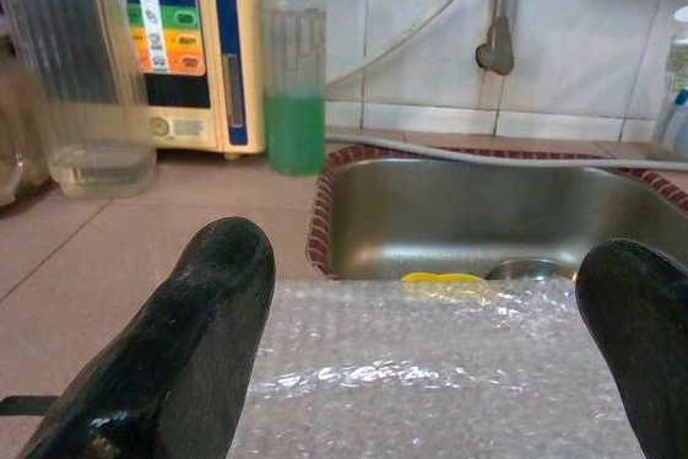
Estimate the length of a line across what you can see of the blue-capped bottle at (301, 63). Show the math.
Physical span: about 5.7 cm
Edge pixels: (264, 63), (324, 63)
Span in pixels = 324 - 264 = 60 px
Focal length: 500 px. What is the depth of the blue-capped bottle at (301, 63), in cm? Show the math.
Depth = focal length * physical span / span in pixels = 500 * 5.7 / 60 = 47.5 cm
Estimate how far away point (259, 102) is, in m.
0.490
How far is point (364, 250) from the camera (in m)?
0.634
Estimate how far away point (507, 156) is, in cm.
63.6
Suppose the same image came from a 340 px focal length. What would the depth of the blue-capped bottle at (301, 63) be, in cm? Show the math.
Depth = focal length * physical span / span in pixels = 340 * 5.7 / 60 = 32.3 cm
